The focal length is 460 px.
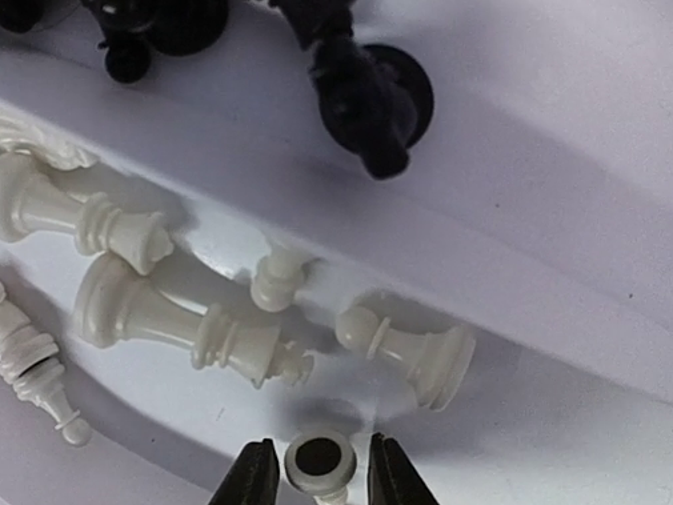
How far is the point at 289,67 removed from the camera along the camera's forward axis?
0.227ft

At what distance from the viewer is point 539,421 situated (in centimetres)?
8.9

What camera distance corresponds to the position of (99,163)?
0.265 ft

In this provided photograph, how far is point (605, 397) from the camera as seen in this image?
85 mm

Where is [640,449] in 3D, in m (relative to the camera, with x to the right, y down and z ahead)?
(0.076, 0.050, 0.090)

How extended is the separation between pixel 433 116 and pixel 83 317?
71mm

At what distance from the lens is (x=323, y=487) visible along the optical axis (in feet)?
0.29

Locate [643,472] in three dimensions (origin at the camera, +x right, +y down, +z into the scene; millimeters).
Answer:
(81, 59, 92)

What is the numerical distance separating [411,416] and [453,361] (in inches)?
0.96

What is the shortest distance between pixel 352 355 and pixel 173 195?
0.05m

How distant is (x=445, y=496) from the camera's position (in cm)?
10.2

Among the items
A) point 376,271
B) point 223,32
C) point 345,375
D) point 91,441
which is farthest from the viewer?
point 91,441

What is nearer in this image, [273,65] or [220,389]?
[273,65]

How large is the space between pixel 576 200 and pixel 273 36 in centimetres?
5.8

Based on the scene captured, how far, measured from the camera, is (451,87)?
0.220 ft

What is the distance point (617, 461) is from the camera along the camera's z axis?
0.09m

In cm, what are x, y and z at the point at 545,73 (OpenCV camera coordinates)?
(3.4, -2.8, 6.4)

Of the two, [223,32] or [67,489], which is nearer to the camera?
[223,32]

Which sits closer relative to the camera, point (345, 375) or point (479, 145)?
point (479, 145)

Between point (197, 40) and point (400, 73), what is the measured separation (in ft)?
0.11

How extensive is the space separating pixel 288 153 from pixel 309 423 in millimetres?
60

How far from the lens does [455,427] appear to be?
0.304 feet

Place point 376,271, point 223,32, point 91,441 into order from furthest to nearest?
point 91,441 > point 223,32 > point 376,271
